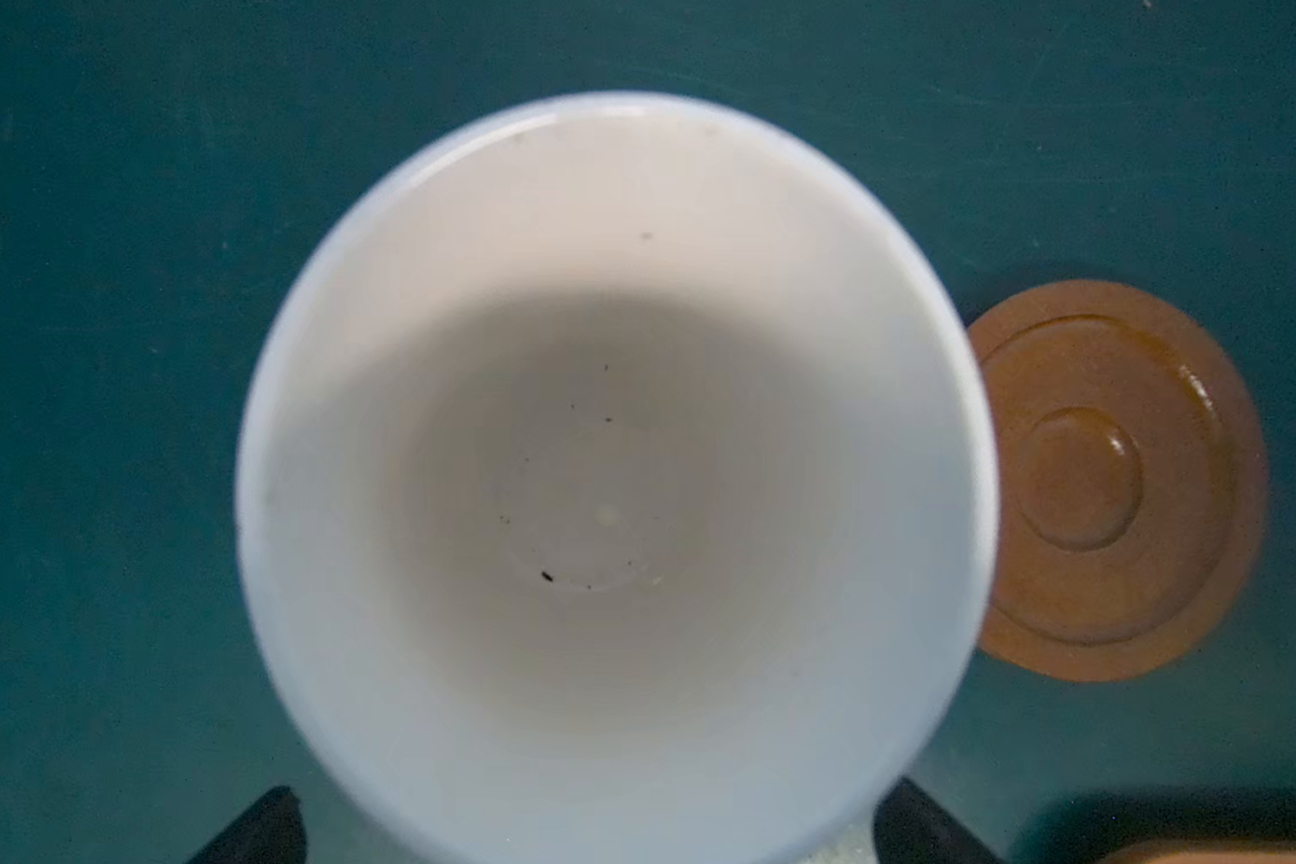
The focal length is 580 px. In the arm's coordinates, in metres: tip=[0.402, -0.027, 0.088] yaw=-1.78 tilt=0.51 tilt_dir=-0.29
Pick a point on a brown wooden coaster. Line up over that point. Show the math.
Brown wooden coaster: pixel (1123, 407)
Going straight down, the gripper lands at: (565, 664)
Offset right in the picture ≈ 0.166 m
Offset up in the picture ≈ 0.071 m
Picture right, in the arm's axes = (cos(yaw), sin(yaw)) = (cos(-1.78), sin(-1.78)) = (-0.208, -0.978)
Picture up, in the arm's axes = (-sin(yaw), cos(yaw)) = (0.978, -0.208)
Move = offset right × picture right + offset up × picture up = 0.166 × (-0.208, -0.978) + 0.071 × (0.978, -0.208) = (0.035, -0.177) m
Target = tip + move = (0.402, -0.027) + (0.035, -0.177) = (0.437, -0.204) m
Length of the move = √(0.035² + (-0.177)²) = 0.180 m
Lined up already (within 0.02 m)? 0.180 ≥ 0.02, so no
